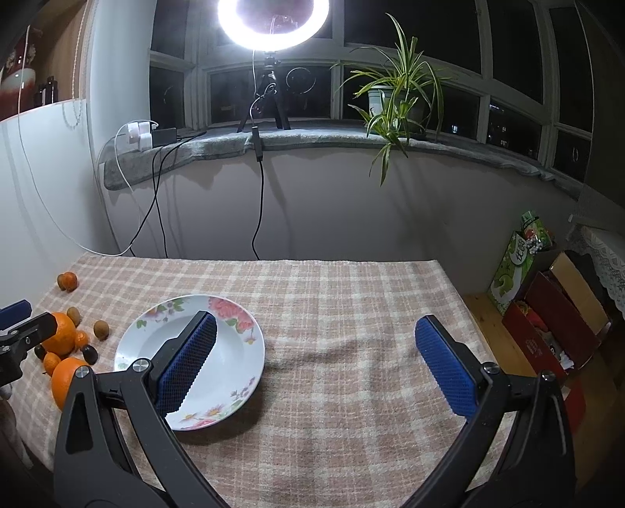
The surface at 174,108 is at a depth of 86.4 cm.
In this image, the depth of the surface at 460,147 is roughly 45.4 cm.
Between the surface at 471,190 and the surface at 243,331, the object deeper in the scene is the surface at 471,190.
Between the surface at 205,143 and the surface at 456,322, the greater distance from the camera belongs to the surface at 205,143.
